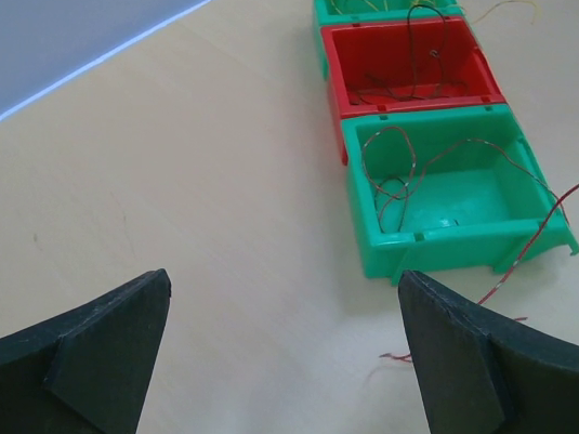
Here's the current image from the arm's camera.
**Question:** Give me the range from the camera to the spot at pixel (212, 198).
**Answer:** approximately 40.2cm

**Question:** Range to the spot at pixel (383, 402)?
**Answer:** approximately 30.3cm

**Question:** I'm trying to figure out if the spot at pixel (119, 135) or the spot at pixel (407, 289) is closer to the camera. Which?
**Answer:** the spot at pixel (407, 289)

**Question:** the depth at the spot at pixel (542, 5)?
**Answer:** approximately 54.3cm

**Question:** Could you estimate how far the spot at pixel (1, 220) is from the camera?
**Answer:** approximately 39.5cm

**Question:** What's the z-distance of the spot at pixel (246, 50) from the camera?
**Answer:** approximately 51.2cm

